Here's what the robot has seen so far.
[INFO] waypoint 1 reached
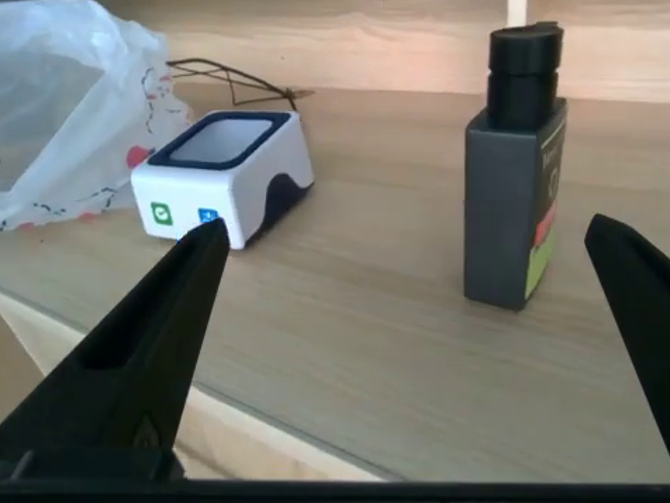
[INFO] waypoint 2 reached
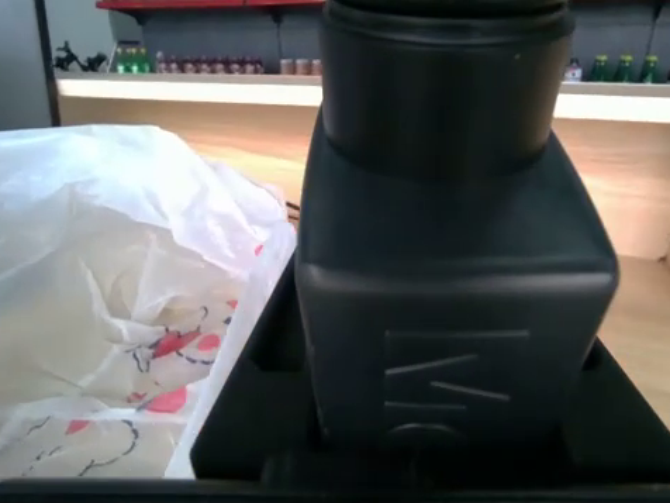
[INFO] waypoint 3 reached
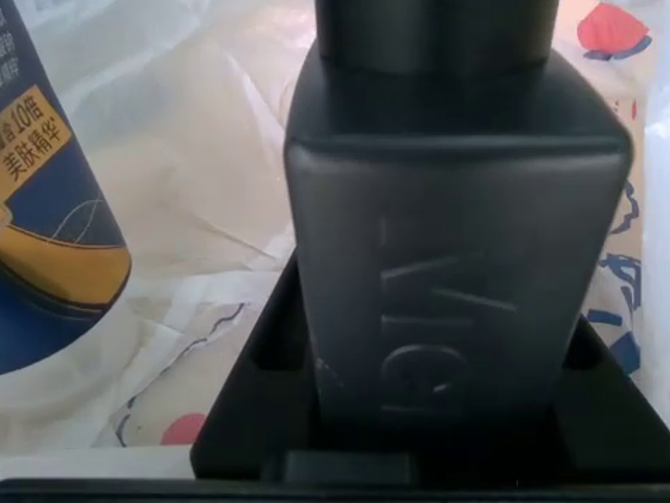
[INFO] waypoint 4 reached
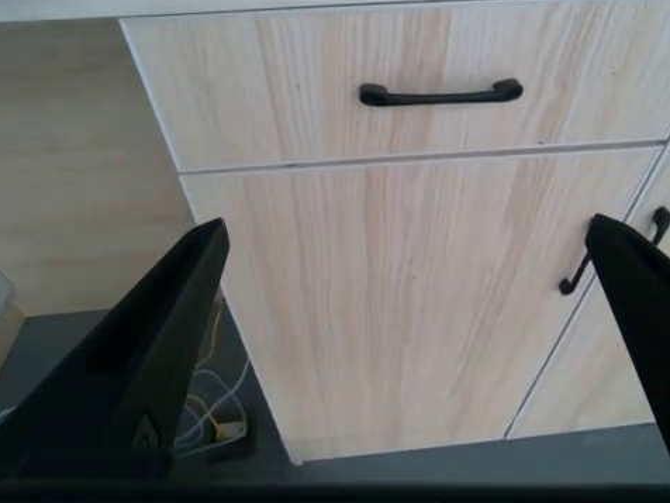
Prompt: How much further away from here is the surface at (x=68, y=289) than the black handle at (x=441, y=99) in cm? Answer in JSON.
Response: {"result_cm": 79.8}

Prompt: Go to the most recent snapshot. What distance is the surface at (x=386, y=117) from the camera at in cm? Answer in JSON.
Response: {"result_cm": 39.0}

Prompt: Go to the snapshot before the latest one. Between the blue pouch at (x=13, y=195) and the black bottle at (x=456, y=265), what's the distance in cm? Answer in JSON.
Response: {"result_cm": 10.0}

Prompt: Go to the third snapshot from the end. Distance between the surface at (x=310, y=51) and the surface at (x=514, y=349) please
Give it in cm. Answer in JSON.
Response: {"result_cm": 175.2}

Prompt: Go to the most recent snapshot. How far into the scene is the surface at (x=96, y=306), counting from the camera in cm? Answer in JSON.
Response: {"result_cm": 122.3}

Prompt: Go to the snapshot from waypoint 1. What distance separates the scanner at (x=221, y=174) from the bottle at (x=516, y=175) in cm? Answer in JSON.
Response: {"result_cm": 18.8}

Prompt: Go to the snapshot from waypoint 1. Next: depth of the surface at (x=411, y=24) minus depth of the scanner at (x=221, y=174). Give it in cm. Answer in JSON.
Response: {"result_cm": 22.2}

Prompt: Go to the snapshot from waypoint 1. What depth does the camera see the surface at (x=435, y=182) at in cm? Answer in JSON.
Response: {"result_cm": 36.1}

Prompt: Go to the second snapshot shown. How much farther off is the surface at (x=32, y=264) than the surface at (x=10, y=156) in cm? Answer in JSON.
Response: {"result_cm": 4.8}

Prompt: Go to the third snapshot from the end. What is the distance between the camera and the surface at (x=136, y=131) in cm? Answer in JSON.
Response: {"result_cm": 30.7}

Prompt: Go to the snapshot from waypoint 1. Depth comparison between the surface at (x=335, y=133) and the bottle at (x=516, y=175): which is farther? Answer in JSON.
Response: {"result": "surface at (x=335, y=133)"}

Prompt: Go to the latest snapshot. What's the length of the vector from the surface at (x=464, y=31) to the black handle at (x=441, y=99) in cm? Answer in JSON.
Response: {"result_cm": 5.3}

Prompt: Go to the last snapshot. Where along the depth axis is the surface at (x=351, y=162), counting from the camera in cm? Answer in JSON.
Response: {"result_cm": 42.7}

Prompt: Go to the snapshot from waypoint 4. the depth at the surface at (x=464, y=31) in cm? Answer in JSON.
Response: {"result_cm": 33.5}

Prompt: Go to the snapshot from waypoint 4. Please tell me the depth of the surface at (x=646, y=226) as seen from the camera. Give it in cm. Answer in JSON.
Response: {"result_cm": 51.7}

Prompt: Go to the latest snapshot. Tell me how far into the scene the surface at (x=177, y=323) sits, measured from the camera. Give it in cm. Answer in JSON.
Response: {"result_cm": 9.2}

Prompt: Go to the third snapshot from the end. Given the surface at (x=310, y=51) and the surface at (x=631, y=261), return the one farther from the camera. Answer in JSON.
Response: {"result": "surface at (x=310, y=51)"}

